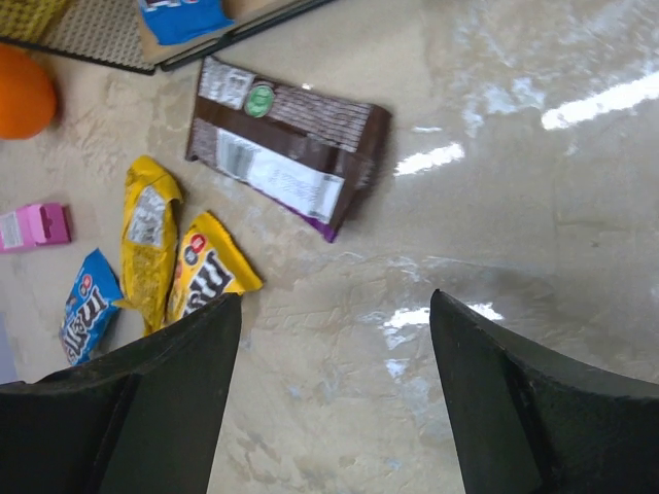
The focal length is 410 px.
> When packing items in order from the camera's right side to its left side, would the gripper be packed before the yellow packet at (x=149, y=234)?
yes
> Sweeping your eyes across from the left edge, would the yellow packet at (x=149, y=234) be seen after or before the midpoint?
before
